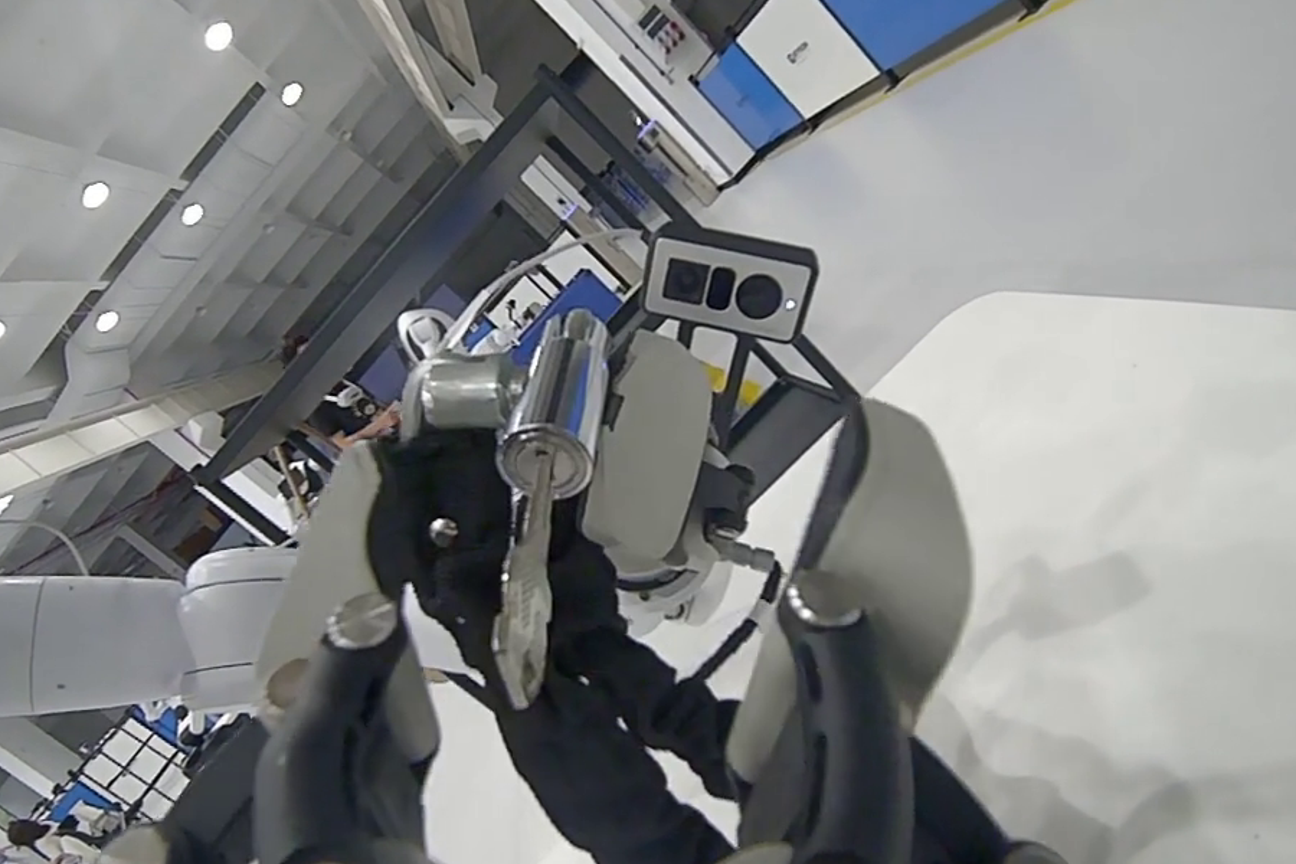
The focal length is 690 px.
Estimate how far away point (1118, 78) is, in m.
2.27
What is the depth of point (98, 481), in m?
6.32
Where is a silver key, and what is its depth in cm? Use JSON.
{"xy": [524, 581], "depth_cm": 13.1}
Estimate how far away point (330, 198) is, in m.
6.89
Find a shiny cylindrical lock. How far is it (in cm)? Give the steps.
Location: (556, 422)
Opposite edges: (520, 395), (602, 411)
Span in pixels = sqrt((602 - 520)^2 + (411 - 395)^2) = 84 px
Actual span: about 1.7 cm
Distance = focal length * actual span / span in pixels = 690 * 1.7 / 84 = 14.0 cm
